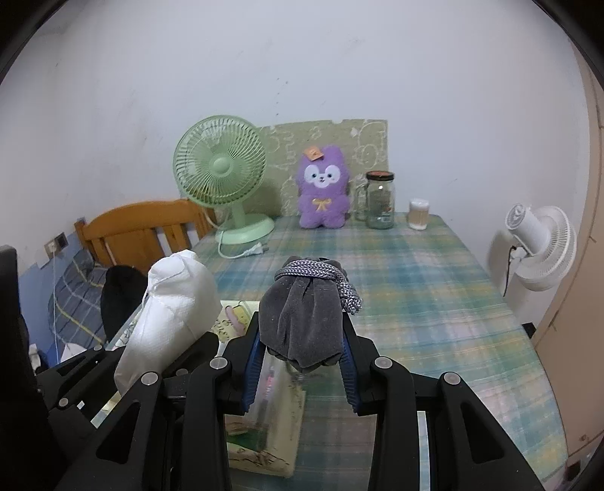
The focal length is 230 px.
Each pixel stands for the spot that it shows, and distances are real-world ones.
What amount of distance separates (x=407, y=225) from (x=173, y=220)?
766 millimetres

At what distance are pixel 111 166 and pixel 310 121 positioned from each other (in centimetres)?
82.3

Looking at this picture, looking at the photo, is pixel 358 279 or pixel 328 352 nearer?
pixel 328 352

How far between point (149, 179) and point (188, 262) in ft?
2.696

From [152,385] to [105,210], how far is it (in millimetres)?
1155

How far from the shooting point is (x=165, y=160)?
651 mm

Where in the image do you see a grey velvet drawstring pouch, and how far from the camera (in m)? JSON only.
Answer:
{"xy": [302, 314], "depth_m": 0.103}

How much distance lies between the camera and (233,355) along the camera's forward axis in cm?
8.5

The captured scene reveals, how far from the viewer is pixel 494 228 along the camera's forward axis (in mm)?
607

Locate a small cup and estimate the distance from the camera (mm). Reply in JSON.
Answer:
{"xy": [419, 214], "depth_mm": 528}

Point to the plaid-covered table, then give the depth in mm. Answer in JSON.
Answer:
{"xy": [415, 283], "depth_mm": 371}

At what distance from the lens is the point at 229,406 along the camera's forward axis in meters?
0.064

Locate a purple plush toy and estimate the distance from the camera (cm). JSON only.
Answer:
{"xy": [323, 192], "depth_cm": 56.2}

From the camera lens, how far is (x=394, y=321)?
12.16 inches

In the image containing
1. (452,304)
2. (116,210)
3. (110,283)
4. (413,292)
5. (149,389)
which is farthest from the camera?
(116,210)

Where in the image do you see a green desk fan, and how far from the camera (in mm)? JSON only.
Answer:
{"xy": [226, 178], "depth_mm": 466}

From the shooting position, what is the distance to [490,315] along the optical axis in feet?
0.892

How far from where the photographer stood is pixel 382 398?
6.4 cm

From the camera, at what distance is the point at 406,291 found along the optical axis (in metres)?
0.359

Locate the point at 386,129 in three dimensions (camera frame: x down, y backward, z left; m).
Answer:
(-0.360, -0.536, -0.239)

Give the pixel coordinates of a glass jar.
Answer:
(380, 200)

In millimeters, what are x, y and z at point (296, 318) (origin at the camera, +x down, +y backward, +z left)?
(26, -102, 1)

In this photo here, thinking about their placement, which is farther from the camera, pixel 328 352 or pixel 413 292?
pixel 413 292
